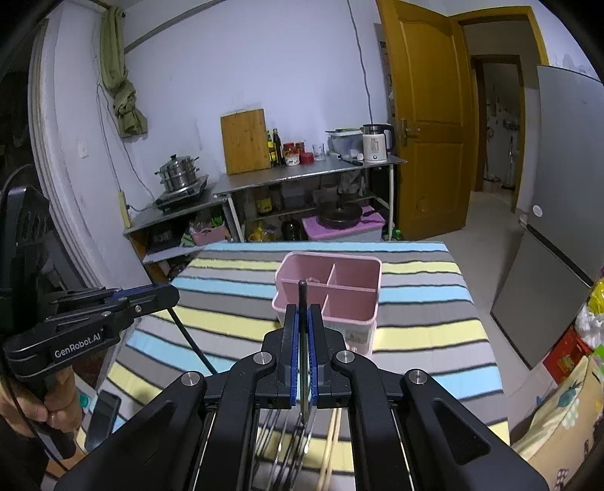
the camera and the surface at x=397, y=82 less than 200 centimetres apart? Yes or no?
yes
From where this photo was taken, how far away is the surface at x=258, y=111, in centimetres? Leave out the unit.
134.9
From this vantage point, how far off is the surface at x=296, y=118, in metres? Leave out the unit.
1.461
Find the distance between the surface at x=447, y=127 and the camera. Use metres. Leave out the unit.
1.286
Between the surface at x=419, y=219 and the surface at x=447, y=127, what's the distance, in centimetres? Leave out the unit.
78.3
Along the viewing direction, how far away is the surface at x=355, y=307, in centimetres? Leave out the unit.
32.3
